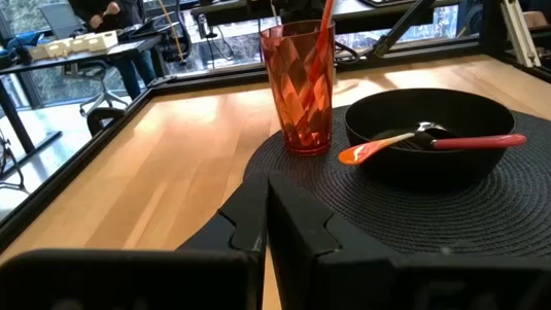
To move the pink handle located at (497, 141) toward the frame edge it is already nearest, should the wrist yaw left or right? left
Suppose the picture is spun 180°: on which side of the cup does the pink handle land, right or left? left
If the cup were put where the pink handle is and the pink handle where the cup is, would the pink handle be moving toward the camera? no
